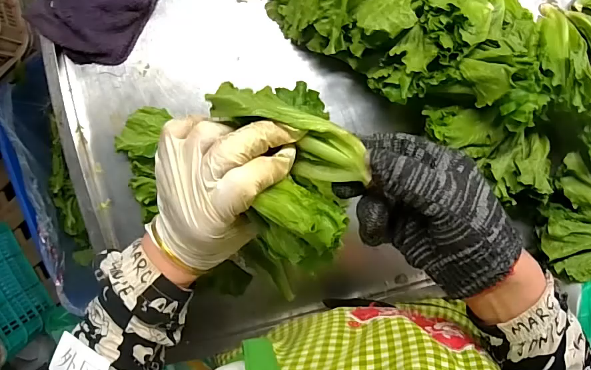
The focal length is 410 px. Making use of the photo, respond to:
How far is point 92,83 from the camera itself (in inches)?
16.99

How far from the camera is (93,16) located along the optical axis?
0.383m

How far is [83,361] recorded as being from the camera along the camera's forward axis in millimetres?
280

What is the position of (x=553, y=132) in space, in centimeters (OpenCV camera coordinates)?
(28.7, -7.2, 39.3)

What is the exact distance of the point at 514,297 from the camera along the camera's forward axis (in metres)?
0.244

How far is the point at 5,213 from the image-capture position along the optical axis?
3.942 feet

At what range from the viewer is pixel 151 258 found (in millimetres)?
295

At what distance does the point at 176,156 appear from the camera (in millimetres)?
252

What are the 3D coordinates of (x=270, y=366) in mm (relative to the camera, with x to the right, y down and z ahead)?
(-17, 117, 248)

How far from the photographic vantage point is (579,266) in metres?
0.342

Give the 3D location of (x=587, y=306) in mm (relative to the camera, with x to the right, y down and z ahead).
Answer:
(301, 110, 328)

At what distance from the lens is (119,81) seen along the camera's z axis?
431 mm
